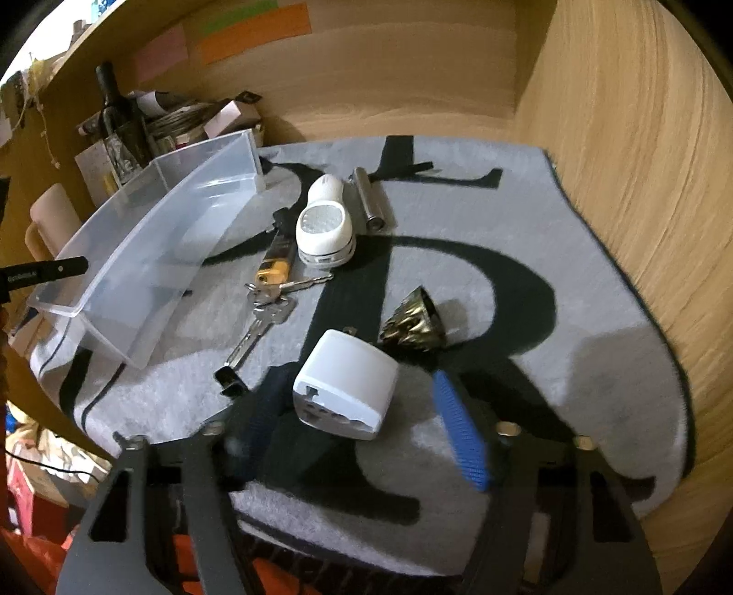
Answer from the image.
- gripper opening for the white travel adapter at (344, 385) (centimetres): 3.7
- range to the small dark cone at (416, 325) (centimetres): 13.5
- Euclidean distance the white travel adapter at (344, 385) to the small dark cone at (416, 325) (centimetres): 5.0
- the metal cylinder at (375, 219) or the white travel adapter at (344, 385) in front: white travel adapter
